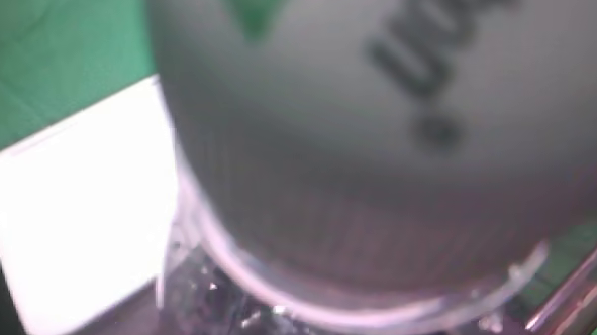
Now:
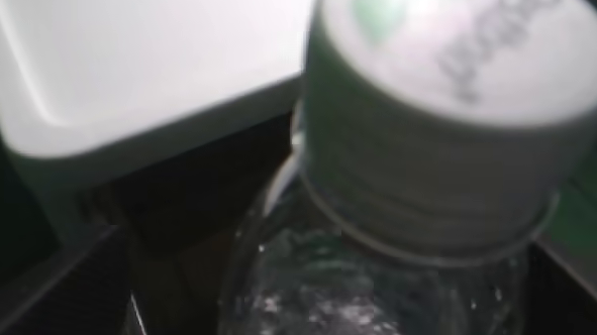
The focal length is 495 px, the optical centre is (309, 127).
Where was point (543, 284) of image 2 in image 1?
on the gripper
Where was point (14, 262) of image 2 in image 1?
out of view
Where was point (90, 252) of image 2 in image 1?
on the gripper
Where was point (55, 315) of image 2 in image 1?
on the gripper
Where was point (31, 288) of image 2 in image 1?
on the gripper
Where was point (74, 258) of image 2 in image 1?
on the gripper
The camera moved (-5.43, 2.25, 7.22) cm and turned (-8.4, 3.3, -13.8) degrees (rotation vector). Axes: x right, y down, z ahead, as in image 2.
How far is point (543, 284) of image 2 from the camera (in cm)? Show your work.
In image 1: it moves with the camera, so can't triangulate
Depth by eye ≈ 10.0 cm
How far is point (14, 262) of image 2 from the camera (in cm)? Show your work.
In image 1: out of view, so can't triangulate
Depth by eye ≈ 45.0 cm
